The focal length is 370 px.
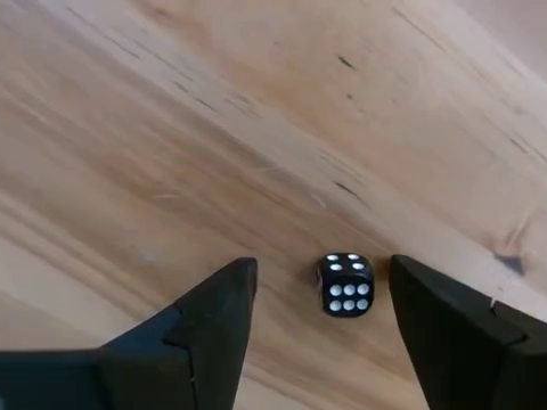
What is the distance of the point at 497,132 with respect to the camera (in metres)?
0.097

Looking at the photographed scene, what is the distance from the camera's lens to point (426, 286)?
8.1 centimetres

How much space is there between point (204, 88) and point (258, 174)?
1.01 inches

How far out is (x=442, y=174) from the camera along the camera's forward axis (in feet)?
0.329

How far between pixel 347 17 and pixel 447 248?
7.0cm

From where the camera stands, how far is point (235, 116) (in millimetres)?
96

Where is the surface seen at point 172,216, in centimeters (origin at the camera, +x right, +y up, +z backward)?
(-2.7, -0.3, -10.3)

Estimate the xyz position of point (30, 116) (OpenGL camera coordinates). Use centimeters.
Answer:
(-6.1, 2.2, -9.5)

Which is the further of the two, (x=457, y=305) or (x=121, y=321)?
(x=121, y=321)

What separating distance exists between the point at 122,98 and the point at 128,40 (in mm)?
14

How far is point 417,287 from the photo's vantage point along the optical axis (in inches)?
3.34

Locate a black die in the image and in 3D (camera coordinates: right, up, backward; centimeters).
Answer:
(344, 284), at (2.0, -2.2, -10.2)

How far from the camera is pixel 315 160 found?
0.099 meters

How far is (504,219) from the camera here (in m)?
0.104

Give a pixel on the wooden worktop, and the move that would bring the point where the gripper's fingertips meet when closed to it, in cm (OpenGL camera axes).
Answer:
(147, 125), offset (-4.8, 3.9, 1.2)

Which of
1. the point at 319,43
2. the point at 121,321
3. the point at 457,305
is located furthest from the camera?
the point at 121,321

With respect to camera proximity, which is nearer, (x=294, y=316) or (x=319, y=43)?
(x=319, y=43)

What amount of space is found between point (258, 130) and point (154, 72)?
0.029 m

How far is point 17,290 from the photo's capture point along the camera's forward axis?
10.9 centimetres
